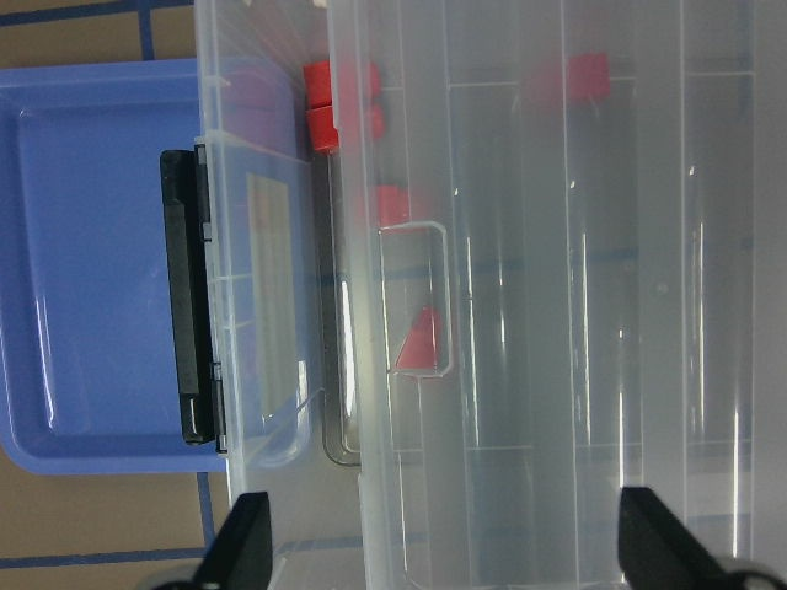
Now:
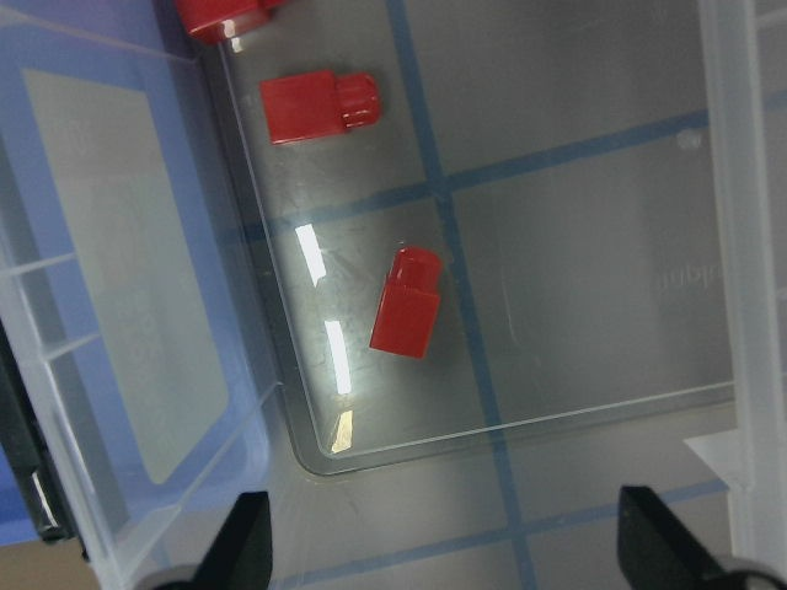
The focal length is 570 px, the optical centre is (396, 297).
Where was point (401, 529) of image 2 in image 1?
[390, 516]
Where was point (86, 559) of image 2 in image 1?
[221, 452]
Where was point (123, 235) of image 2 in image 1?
[269, 268]
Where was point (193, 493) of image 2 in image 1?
[274, 435]
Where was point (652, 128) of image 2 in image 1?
[604, 254]
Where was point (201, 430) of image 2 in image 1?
[282, 399]
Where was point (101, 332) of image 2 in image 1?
[254, 321]
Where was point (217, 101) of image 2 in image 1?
[319, 191]
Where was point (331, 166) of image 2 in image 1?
[386, 244]
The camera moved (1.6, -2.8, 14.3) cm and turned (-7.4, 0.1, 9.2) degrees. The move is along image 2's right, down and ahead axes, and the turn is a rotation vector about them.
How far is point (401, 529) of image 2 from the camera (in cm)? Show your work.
Same point in image 1: (390, 516)
Lens distortion: small
With the camera's turn undone = (390, 516) rotated by (7.4, -0.1, -9.2) degrees = (417, 434)
Disparity in y = 434 - 529 = -95 px
Pixels from centre = 434 - 297 = 137 px
Depth = (focal length * move down - pixels from centre * move ahead) / disparity = (570 * (-2.8) - 137 * 14.3) / (-95) = (-1596 - 1959.1) / (-95) = -3555.1 / (-95) = 37.4 cm
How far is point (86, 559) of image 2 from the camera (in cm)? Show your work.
Same point in image 1: (221, 452)
Lens distortion: small
With the camera's turn undone = (221, 452) rotated by (7.4, -0.1, -9.2) degrees = (245, 401)
Disparity in x = 245 - 86 = 159 px
Pixels from centre = 245 - 396 = -151 px
Depth = (focal length * move right - pixels from centre * move ahead) / disparity = (570 * 1.6 - (-151) * 14.3) / 159 = (912 - (-2159.3)) / 159 = 3071.3 / 159 = 19.3 cm
